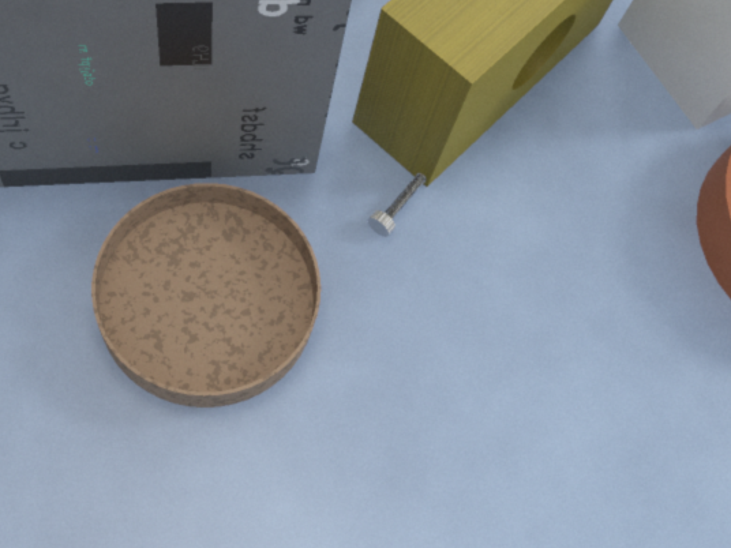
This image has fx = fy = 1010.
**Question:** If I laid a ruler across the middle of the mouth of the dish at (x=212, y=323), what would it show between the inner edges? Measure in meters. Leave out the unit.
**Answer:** 0.073

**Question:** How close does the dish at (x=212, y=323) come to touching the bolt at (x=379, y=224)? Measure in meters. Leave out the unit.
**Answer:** 0.027

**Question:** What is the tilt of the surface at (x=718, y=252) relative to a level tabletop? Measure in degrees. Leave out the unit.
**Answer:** 90

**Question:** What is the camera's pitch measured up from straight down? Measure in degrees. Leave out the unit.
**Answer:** 24

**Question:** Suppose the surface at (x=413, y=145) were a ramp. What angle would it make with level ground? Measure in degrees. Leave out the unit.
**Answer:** 90

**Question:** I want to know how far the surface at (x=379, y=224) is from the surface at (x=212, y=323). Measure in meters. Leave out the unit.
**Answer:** 0.069

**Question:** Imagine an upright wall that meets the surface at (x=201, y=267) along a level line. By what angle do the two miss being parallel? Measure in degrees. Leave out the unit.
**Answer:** 90

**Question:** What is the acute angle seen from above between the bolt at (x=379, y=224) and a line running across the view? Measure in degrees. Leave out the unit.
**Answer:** 53

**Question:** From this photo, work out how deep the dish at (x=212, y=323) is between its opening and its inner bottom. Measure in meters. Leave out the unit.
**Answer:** 0.012

